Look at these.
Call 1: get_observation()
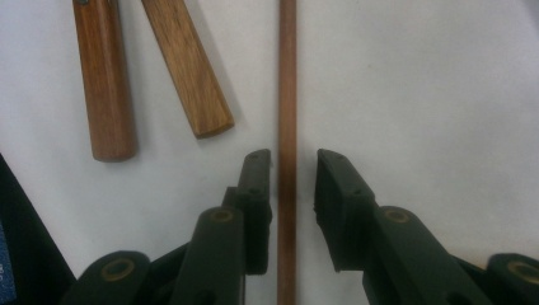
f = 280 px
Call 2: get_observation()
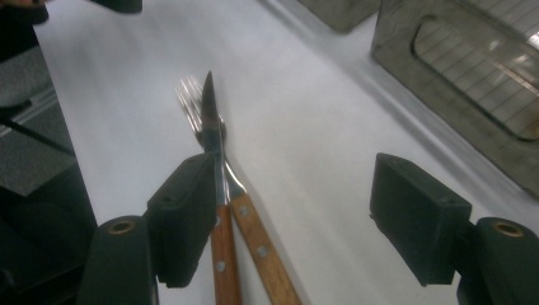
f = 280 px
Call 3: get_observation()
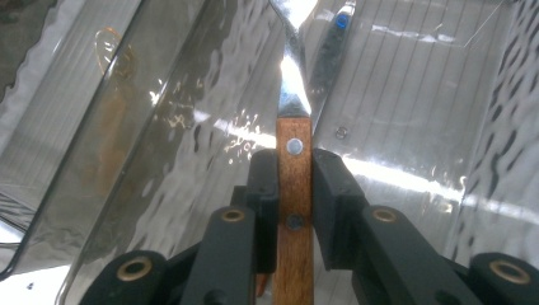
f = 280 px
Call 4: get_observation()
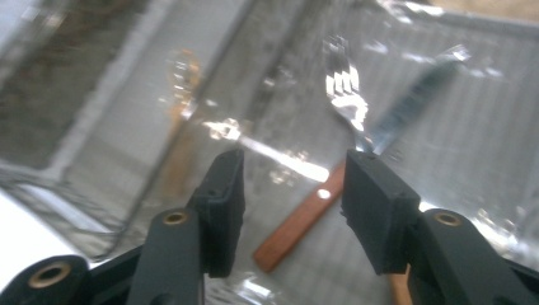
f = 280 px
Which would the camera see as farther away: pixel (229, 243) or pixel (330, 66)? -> pixel (330, 66)
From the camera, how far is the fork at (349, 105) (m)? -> 0.207 metres
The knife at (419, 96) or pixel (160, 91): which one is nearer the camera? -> the knife at (419, 96)
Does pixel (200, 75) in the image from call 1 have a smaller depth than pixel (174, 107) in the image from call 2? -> yes
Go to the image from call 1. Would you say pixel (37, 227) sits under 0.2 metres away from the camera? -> yes
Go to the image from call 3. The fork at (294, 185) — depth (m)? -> 0.083 metres
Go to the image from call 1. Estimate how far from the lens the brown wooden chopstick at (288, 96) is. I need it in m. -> 0.111 metres
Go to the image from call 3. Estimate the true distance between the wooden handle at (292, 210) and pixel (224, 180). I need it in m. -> 0.111 metres
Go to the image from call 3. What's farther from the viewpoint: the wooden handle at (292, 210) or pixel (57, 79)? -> pixel (57, 79)
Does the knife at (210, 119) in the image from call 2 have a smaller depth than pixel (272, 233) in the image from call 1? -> no
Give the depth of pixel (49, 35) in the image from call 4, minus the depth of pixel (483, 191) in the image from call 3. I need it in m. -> 0.083 metres
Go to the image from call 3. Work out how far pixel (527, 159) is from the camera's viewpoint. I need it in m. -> 0.113 metres
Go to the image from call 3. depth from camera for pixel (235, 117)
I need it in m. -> 0.196 metres
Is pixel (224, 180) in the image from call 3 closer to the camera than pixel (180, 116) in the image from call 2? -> yes
